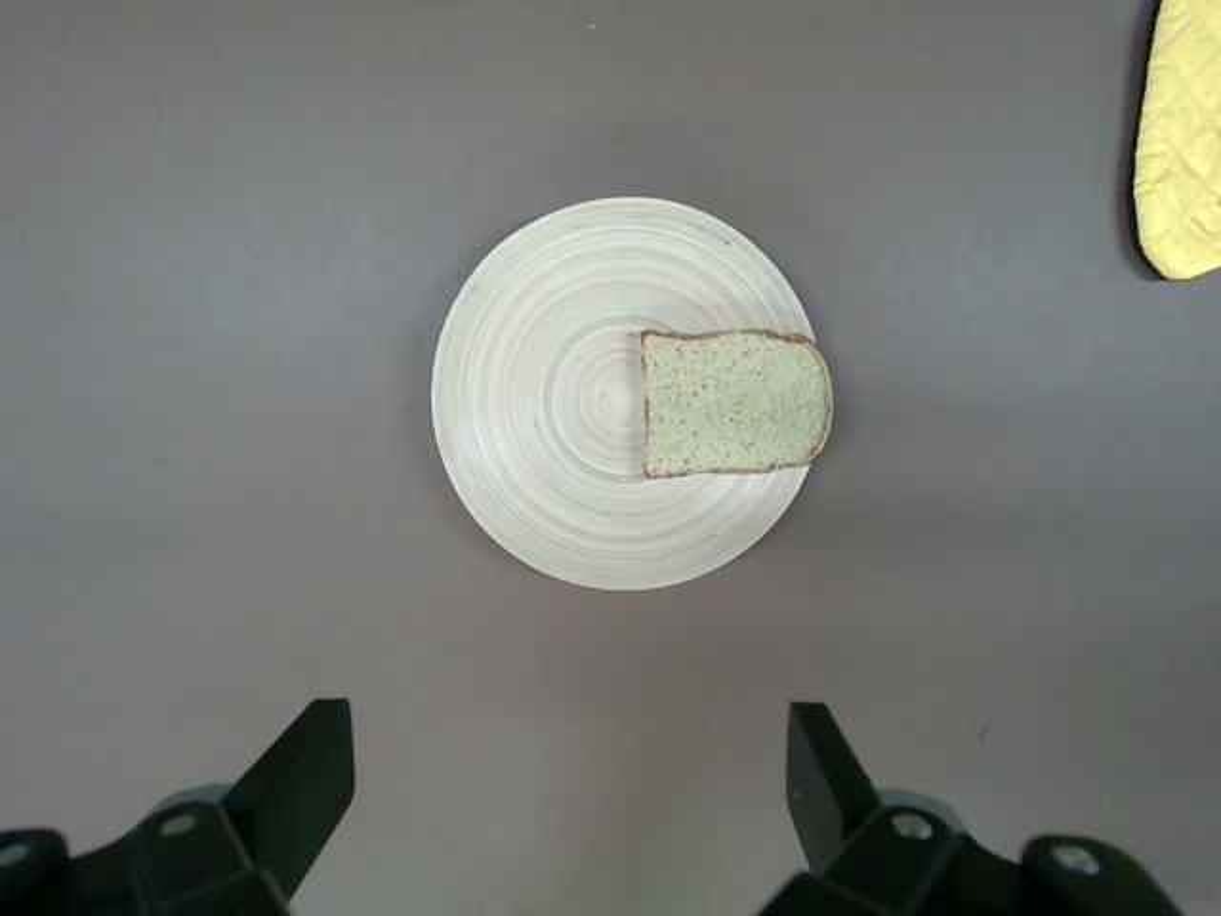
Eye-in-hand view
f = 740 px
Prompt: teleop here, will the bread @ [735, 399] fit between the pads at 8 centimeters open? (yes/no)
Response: No.

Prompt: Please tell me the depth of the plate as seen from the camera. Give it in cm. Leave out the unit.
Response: 58.9

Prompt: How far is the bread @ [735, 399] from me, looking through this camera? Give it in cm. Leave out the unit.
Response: 56.5

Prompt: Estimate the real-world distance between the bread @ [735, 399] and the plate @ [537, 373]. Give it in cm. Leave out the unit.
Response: 15.8

